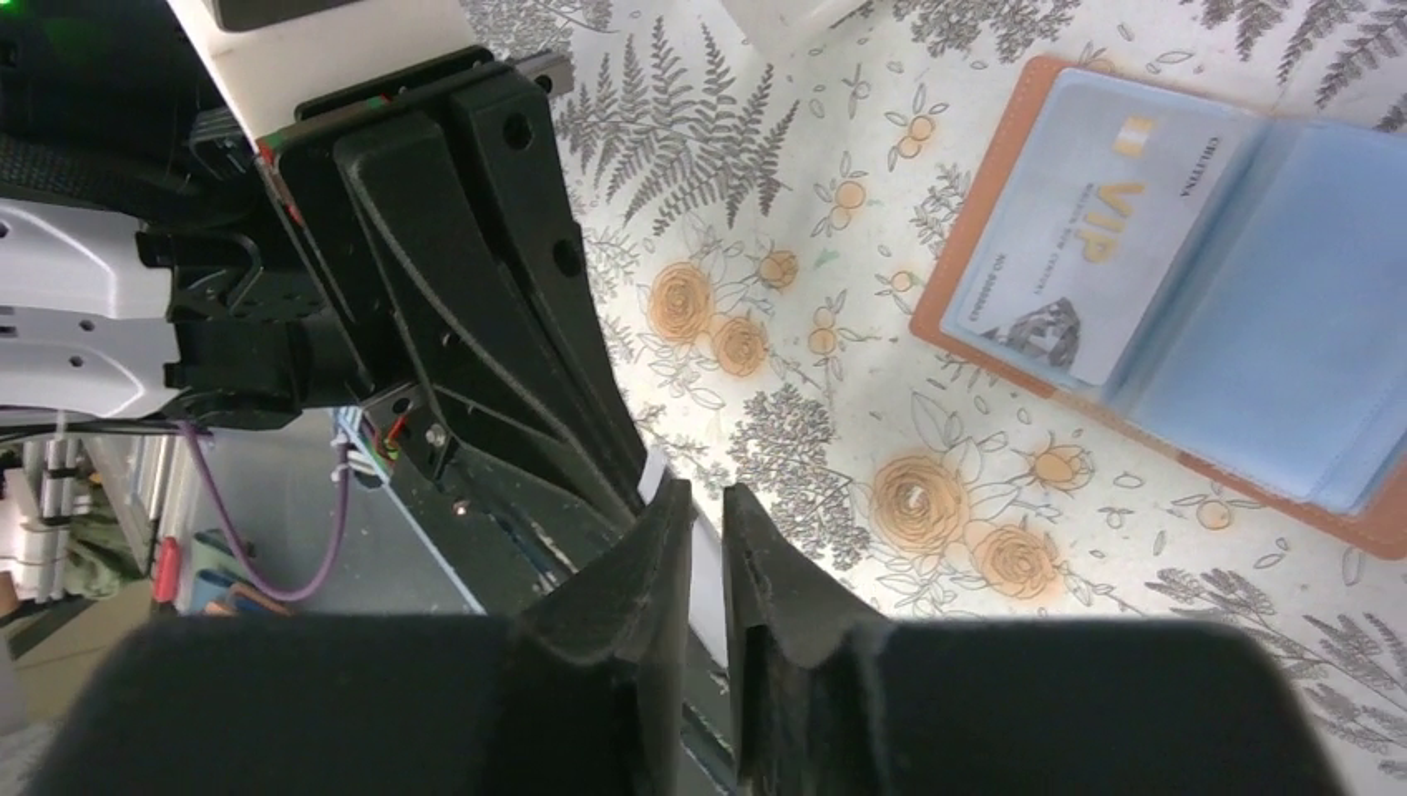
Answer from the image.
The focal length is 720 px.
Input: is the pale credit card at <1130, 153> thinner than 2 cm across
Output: No
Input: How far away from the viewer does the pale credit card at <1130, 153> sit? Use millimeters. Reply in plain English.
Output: The distance from the camera to the pale credit card at <1130, 153> is 224 mm.
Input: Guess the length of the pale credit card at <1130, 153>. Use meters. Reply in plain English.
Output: The longest measurement of the pale credit card at <1130, 153> is around 0.09 m.
